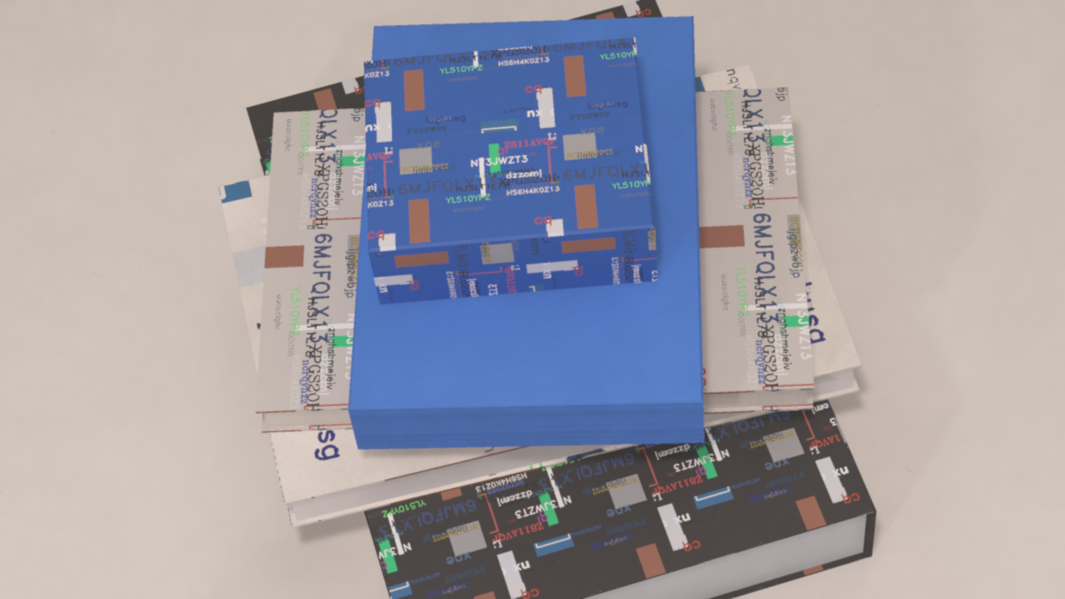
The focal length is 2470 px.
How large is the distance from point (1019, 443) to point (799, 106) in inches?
6.31

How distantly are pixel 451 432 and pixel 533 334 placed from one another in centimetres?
3.9

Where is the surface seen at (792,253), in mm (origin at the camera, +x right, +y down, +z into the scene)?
(84, -15, 804)

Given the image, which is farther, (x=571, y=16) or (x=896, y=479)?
(x=571, y=16)

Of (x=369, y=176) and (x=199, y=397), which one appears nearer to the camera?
(x=369, y=176)

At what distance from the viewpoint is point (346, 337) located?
797 mm

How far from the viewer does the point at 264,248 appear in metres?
0.83

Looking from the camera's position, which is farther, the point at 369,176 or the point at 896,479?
the point at 896,479

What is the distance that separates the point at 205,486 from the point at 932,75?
30.8 centimetres

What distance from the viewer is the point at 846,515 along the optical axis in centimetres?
78.3

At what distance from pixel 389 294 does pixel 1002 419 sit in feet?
0.71

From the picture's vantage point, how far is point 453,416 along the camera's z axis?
0.76m

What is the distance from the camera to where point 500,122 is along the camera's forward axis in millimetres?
771

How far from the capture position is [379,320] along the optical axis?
0.77 metres

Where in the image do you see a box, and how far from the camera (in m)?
(507,172), 0.760 m

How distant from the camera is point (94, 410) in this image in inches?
33.91

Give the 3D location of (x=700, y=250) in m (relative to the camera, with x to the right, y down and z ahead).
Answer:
(0.055, -0.016, 0.807)

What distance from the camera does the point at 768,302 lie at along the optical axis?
2.605ft
